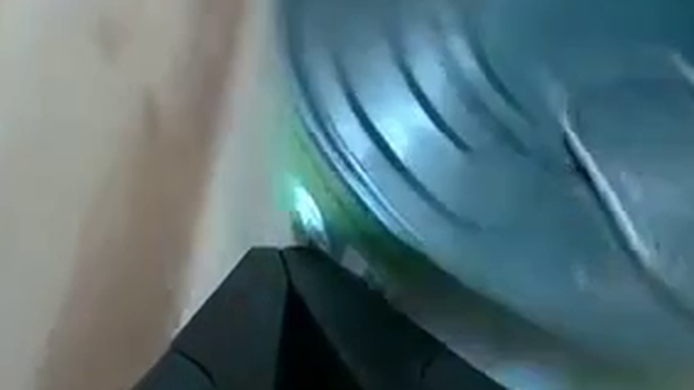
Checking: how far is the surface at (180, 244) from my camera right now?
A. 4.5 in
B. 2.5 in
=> A
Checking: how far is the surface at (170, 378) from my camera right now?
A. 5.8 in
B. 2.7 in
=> B
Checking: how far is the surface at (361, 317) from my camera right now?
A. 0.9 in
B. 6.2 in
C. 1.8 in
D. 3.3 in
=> D
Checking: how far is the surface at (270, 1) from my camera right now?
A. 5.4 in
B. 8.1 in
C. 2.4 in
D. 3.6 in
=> A
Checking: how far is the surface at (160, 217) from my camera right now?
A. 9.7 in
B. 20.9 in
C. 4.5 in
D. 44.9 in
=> C
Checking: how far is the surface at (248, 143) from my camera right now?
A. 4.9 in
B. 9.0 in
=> A
